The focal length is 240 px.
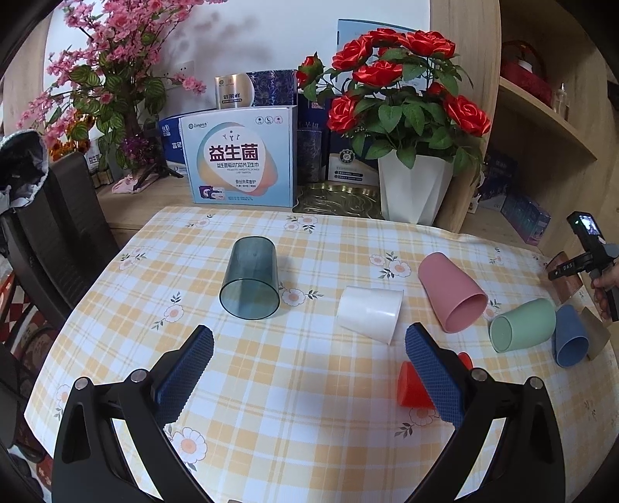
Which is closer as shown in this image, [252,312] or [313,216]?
[252,312]

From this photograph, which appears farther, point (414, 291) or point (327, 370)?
point (414, 291)

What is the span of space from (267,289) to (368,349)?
133 mm

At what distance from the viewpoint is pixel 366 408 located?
198 millimetres

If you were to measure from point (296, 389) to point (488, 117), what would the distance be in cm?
48.9

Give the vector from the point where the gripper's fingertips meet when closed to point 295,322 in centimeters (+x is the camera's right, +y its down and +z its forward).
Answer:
(-1.5, 4.4, 15.0)

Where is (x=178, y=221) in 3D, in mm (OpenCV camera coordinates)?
(-275, -75, 449)

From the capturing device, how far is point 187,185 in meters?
0.662

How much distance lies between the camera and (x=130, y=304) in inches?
10.93

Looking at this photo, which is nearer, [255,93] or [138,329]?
[138,329]

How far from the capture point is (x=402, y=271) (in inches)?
13.88

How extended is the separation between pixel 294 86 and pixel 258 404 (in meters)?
0.602

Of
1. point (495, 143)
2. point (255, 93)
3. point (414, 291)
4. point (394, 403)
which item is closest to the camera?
point (394, 403)

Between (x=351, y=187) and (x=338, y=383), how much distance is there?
0.518 m

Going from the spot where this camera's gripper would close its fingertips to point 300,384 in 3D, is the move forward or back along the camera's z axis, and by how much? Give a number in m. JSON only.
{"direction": "forward", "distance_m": 0.089}

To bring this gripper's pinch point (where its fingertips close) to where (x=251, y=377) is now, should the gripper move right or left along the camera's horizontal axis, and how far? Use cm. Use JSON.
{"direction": "left", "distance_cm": 5.9}

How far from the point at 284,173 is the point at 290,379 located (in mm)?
413

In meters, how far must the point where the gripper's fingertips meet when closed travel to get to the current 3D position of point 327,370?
0.134

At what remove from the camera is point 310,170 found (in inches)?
24.36

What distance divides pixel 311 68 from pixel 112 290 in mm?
531

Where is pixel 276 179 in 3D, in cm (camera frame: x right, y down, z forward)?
(-7.0, -17.2, 50.7)

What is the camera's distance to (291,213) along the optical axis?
47.6 cm

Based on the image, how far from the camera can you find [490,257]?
38.4 centimetres

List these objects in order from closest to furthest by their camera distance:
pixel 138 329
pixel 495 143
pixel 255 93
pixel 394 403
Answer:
pixel 394 403 → pixel 138 329 → pixel 255 93 → pixel 495 143

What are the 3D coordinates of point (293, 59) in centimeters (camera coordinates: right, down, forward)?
(-4.2, -58.9, 52.6)

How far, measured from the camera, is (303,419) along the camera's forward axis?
19.0cm

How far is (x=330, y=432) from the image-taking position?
0.588 ft
